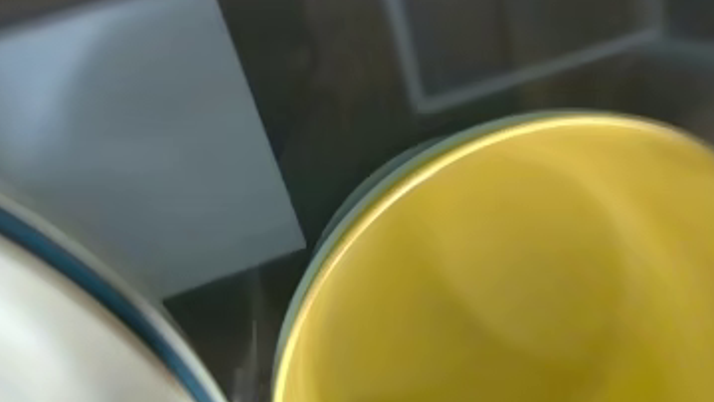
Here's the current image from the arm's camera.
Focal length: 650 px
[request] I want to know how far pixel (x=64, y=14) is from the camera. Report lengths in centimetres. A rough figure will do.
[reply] 15 cm
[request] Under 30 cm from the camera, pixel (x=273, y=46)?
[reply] yes
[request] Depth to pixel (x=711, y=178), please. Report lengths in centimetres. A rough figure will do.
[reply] 14 cm
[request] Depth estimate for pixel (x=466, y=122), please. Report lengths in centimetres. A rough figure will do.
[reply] 18 cm
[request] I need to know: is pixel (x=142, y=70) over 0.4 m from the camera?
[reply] no
